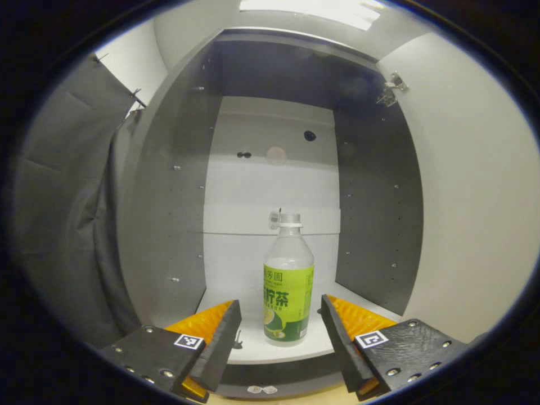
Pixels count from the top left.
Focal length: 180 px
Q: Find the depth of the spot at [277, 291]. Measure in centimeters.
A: 18.9cm.
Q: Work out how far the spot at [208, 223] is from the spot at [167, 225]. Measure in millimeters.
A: I get 220mm.
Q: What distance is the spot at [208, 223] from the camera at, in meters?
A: Looks like 0.412m.
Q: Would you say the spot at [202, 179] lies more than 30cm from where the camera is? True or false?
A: True
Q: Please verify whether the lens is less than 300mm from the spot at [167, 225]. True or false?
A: True
